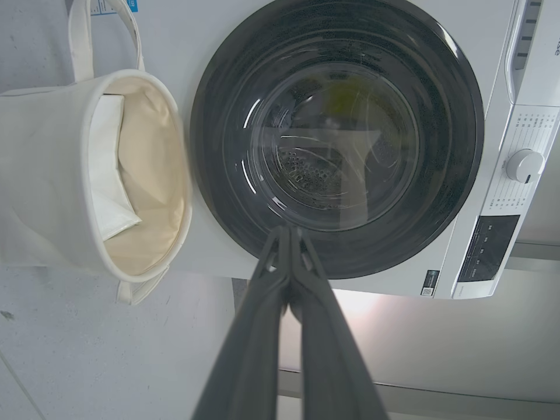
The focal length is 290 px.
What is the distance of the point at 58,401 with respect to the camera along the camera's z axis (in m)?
0.551

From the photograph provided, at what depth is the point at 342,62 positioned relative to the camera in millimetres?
449

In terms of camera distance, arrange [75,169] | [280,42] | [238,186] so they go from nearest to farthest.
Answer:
[75,169] → [280,42] → [238,186]

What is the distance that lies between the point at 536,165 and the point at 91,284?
2.819ft

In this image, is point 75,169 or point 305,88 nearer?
point 75,169

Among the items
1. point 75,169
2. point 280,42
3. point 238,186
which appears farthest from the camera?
point 238,186

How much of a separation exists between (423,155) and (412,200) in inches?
3.22

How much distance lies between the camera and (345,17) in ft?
1.276

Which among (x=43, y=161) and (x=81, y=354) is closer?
(x=43, y=161)

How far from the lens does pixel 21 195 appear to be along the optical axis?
1.155 feet

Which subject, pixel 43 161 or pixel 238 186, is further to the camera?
pixel 238 186

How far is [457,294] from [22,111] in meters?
0.773

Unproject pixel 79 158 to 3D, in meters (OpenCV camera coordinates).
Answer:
(-0.219, -0.057, 0.322)

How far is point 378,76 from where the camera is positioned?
0.445 meters

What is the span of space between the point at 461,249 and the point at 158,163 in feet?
1.976

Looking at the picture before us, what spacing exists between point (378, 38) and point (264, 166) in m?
0.285

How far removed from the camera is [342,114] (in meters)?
0.499

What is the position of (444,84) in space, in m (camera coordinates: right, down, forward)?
(0.245, -0.186, 0.403)

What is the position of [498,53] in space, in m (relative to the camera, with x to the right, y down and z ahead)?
(0.319, -0.229, 0.383)

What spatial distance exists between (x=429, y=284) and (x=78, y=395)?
29.70 inches

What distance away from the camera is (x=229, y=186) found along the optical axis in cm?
53.9

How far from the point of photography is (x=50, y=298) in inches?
20.65

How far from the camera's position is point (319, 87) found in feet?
1.589
